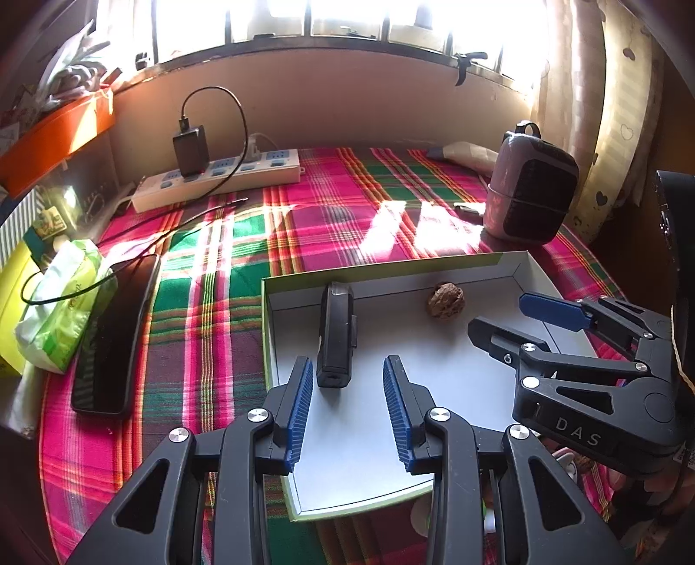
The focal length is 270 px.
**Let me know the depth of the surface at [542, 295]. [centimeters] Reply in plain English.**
About 15.2cm from the camera.

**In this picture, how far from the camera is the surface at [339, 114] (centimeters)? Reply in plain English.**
It's about 40.7cm away.

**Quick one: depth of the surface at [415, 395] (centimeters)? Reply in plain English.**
9.0cm from the camera.

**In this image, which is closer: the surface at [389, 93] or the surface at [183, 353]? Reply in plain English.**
Looks like the surface at [183, 353].

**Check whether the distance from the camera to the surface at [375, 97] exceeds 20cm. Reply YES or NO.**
YES.

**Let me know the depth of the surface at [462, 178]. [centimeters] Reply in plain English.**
That's 39.5cm.

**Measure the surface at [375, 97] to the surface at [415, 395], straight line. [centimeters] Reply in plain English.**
About 50.4cm.

